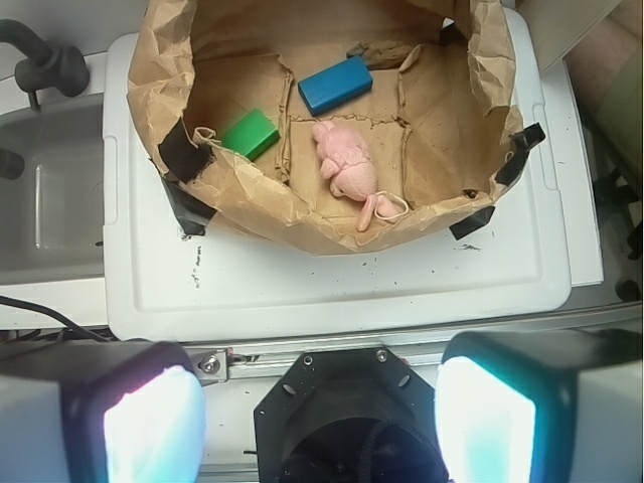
| camera range to the surface at (427, 79) | 29.4 centimeters. |
| the flat green block distance to camera | 28.3 centimeters. |
| the surface at (342, 288) z distance from camera | 28.6 centimeters. |
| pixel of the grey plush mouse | Not in the image. |
| range the pink plush toy at (347, 166) to the surface at (391, 391) | 18.0 centimeters. |
| deeper object, the surface at (380, 64) vs the crumpled brown paper bag at (253, 196) | The surface at (380, 64). |
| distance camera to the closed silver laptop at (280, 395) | Not in view. |
